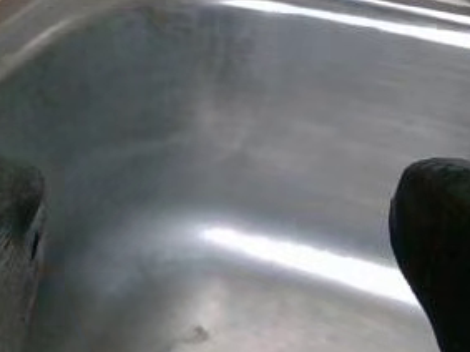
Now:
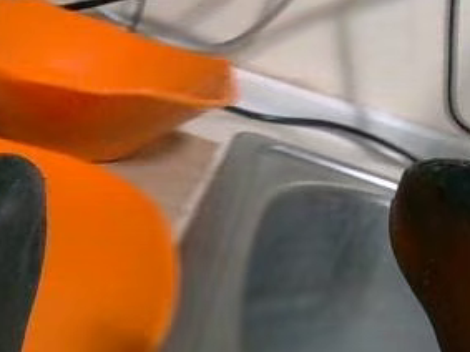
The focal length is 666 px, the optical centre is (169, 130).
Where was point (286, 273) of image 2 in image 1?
[140, 111]
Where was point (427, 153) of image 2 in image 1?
out of view
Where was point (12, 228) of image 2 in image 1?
on the gripper
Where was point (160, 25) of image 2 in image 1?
out of view
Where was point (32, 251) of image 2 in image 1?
on the gripper
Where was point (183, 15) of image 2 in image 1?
out of view
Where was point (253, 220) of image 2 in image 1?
[18, 59]
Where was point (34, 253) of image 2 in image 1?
on the gripper
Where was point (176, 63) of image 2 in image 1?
out of view
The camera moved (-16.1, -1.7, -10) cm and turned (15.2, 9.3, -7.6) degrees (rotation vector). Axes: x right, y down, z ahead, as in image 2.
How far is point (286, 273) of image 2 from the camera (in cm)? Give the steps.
Same point in image 1: (140, 111)
Lens distortion: small
Without the rotation = (140, 111) rotated by (-15.2, -9.3, 7.6) degrees = (18, 281)
Disparity in x = 18 - 286 = -268 px
Pixels from centre = 18 - 169 = -151 px
Depth = (focal length · move right - pixels from centre · move ahead) / disparity = (666 · (-16.1) - (-151) · (-10)) / (-268) = (-10722.6 - 1510) / (-268) = -12232.6 / (-268) = 45.6 cm
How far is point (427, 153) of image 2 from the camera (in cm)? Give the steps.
Same point in image 1: out of view, so can't triangulate
Depth by eye ≈ 56.3 cm
